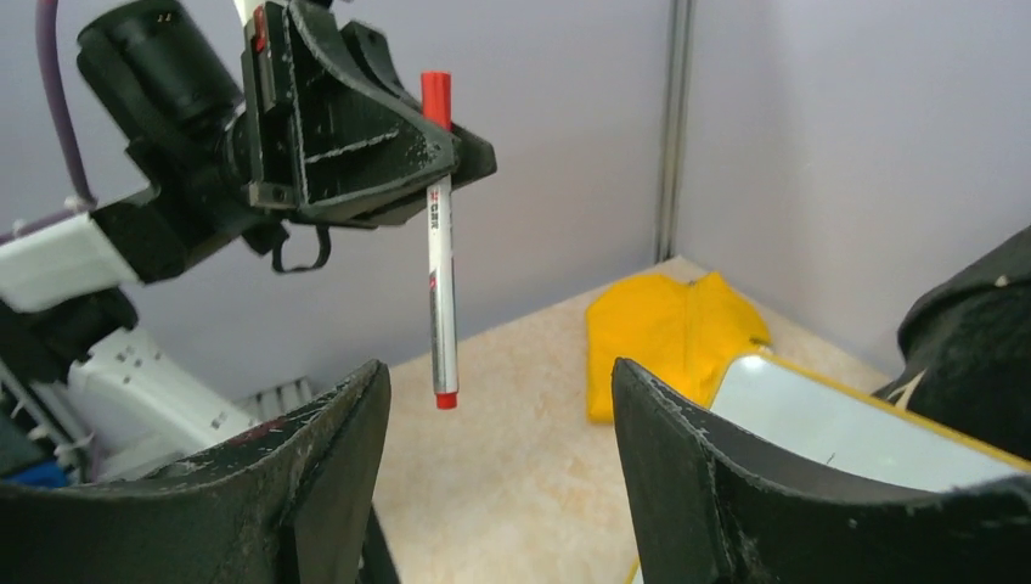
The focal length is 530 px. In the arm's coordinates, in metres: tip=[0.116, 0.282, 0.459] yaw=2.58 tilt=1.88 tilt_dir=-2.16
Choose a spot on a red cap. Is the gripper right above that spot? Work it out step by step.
Red cap: at (434, 78)
Spot straight below the gripper: below the picture
Offset right in the picture ≈ -0.024 m
Offset up in the picture ≈ 0.109 m
Picture right, in the arm's axes = (cos(yaw), sin(yaw)) = (cos(2.58), sin(2.58)) = (-0.846, 0.533)
Picture up, in the arm's axes = (-sin(yaw), cos(yaw)) = (-0.533, -0.846)
Move = offset right × picture right + offset up × picture up = -0.024 × (-0.846, 0.533) + 0.109 × (-0.533, -0.846) = (-0.038, -0.105) m
Target = tip + move = (0.116, 0.282) + (-0.038, -0.105) = (0.078, 0.177) m
Distance to move = √((-0.038)² + (-0.105)²) = 0.112 m
Lined up (within 0.02 m)? 0.112 ≥ 0.02, so no
